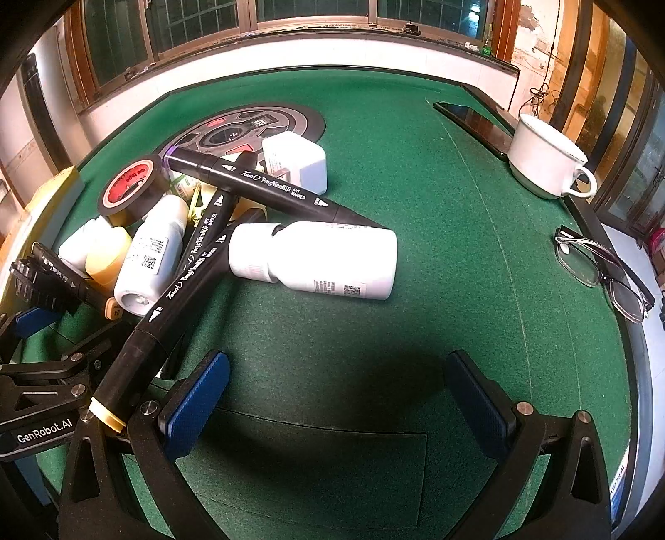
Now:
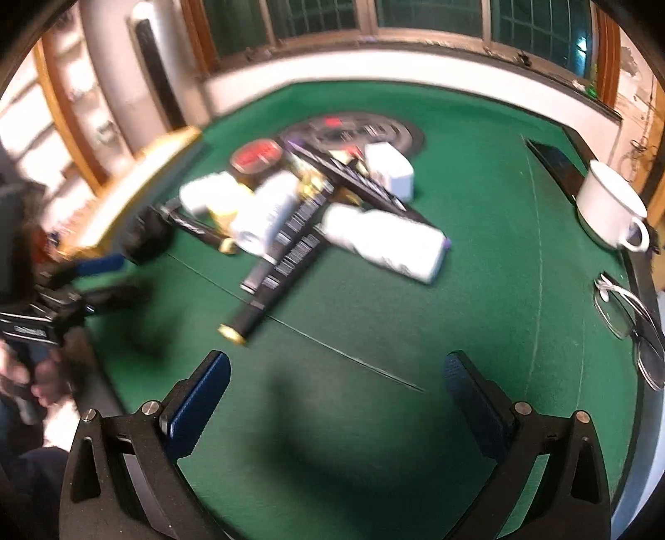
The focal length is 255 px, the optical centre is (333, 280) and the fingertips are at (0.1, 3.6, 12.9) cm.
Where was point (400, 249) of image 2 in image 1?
[341, 265]
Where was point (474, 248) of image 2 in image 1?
[420, 235]
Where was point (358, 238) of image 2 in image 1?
[276, 263]
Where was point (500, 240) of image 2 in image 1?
[444, 217]
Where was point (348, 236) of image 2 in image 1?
[261, 263]
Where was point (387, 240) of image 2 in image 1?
[321, 257]
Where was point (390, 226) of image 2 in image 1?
[320, 237]
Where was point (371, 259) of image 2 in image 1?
[299, 287]
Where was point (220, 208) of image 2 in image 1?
[95, 265]
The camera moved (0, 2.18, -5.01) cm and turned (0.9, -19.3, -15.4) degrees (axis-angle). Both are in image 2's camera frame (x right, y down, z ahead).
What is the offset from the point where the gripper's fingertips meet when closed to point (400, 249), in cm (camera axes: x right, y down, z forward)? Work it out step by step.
Match in image 1: (341, 265)
Lens distortion: small
With the camera's turn undone = (341, 265) rotated by (-0.9, 19.3, 15.4) degrees = (434, 283)
Disparity in x = 434 − 400 = 34 px
Pixels from centre = 434 − 333 = 101 px
Depth = (focal length × move right − pixels from centre × move ahead) / disparity = (255 × 0 − 101 × (-5.01)) / 34 = (0 − (-506.01)) / 34 = 506.01 / 34 = 14.9 cm
Right of the camera = (x − centre x) × depth / focal length = (400 − 333) × 14.9 / 255 = 3.9 cm
Down from the camera = (y − centre y) × depth / focal length = (249 − 280) × 14.9 / 255 = -1.8 cm
Offset = (right, down, depth) − fingertips = (3.9, -1.8, 14.9) − (0.1, 3.6, 12.9) = (3.8, -5.4, 2.0) cm
Would the fingertips close on that exact spot? no
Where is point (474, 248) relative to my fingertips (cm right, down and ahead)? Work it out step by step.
Match in image 1: (420, 235)
Lens distortion: too large to triangulate
Depth ≈ 18.3 cm
Right of the camera ≈ 11.4 cm
Down from the camera ≈ -2.6 cm
Offset = (right, down, depth) − fingertips = (11.4, -2.6, 18.3) − (0.1, 3.6, 12.9) = (11.3, -6.2, 5.4) cm
Would the fingertips close on that exact spot? no
